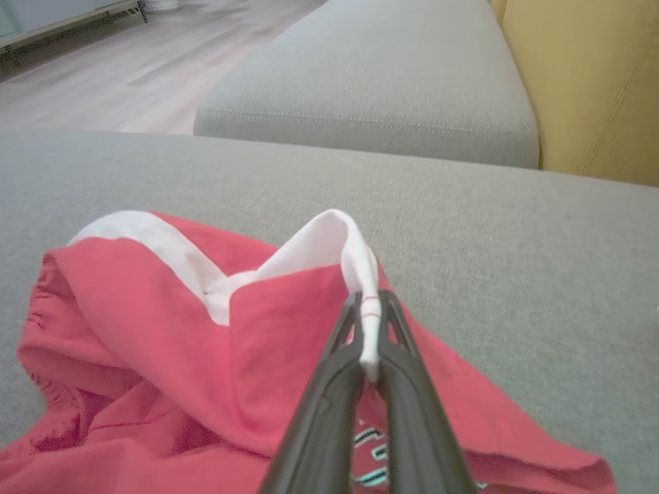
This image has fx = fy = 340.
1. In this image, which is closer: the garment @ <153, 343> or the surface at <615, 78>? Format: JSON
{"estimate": "garment @ <153, 343>"}
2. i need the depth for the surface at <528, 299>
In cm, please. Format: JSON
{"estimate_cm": 19.0}
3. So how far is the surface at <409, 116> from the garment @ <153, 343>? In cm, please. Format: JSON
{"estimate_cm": 46.0}
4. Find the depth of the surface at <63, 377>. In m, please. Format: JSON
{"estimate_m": 0.159}
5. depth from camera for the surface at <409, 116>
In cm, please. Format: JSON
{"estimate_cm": 49.2}
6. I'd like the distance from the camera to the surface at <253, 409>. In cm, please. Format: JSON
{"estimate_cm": 11.5}
